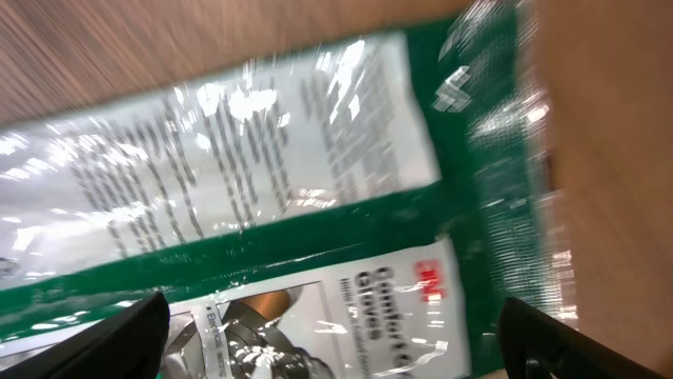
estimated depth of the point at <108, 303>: 12.3 cm
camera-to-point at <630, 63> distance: 12.3 cm
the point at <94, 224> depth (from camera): 11.9 cm
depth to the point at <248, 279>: 12.4 cm
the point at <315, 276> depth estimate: 12.5 cm
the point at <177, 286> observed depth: 12.3 cm
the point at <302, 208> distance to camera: 12.2 cm
